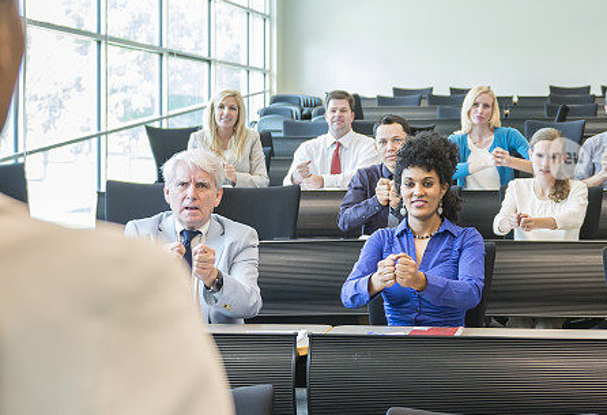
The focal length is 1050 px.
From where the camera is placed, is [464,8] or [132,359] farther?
[464,8]

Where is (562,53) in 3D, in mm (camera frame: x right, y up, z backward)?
(3980, 2361, -16038)

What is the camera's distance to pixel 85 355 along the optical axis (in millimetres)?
531

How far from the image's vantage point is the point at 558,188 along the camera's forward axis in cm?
500

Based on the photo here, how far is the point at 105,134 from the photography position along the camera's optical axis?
9.59 meters

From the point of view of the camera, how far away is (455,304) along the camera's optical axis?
362cm

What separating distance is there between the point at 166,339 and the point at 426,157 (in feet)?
11.2

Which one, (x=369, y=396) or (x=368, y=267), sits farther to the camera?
(x=368, y=267)

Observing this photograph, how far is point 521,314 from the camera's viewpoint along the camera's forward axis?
14.1ft

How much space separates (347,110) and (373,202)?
1617 mm

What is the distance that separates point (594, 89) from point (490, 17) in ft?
6.32

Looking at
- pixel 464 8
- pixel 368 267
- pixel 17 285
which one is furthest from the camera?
pixel 464 8

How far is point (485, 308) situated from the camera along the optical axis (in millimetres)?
3907

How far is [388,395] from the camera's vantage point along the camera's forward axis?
2.73m

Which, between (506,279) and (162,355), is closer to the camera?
(162,355)

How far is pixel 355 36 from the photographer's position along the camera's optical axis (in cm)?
1648

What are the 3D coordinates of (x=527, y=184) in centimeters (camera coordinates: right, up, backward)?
(108, 11, -508)

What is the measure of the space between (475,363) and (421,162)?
134cm

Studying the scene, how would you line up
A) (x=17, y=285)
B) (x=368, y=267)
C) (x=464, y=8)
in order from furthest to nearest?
(x=464, y=8)
(x=368, y=267)
(x=17, y=285)

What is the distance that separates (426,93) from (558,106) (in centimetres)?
316

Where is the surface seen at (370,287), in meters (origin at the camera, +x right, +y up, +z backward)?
(0.23, -0.28, -3.63)

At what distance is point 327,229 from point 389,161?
1.78ft

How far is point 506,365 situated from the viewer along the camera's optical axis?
8.87 feet
